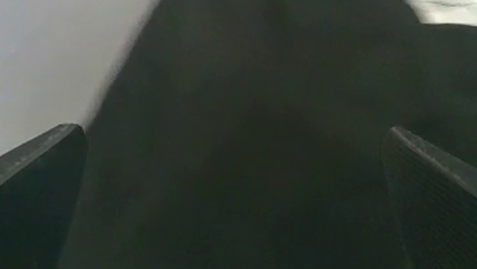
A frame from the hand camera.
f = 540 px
I need the approach-axis distance from the fingertips to the black cloth located at 235,251. [centimeters]
Answer: 2.3
